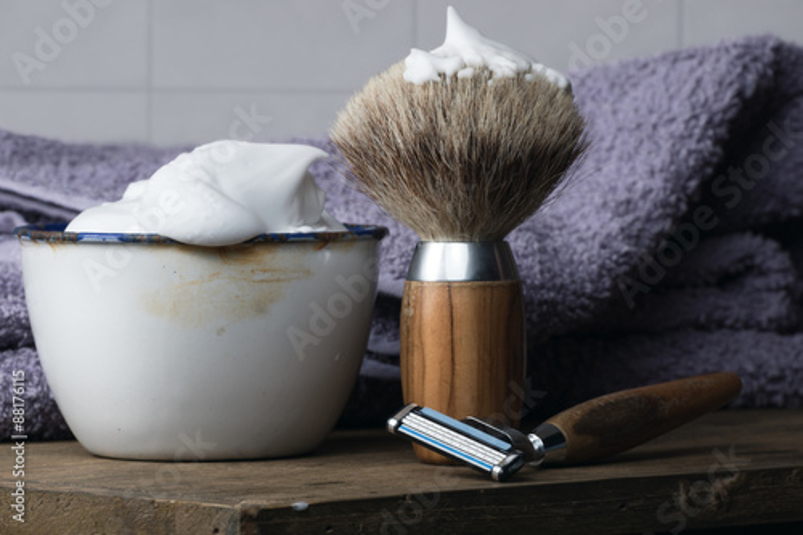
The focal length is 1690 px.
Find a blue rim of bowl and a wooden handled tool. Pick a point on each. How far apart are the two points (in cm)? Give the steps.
Blue rim of bowl: pixel (163, 240), depth ≈ 46.4 cm
Wooden handled tool: pixel (567, 428), depth ≈ 46.6 cm
Gap across the image ≈ 12.3 cm
Depth gap = 46.6 − 46.4 = 0.2 cm
Total distance = √(gap across the image² + depth gap²) = √(12.3² + 0.2²) = 12.3 cm
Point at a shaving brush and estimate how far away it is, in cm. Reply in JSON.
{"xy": [460, 220], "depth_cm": 47.7}
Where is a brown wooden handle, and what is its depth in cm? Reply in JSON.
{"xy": [639, 415], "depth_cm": 48.0}
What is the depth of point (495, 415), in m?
0.474
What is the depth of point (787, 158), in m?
0.623
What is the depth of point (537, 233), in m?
0.578
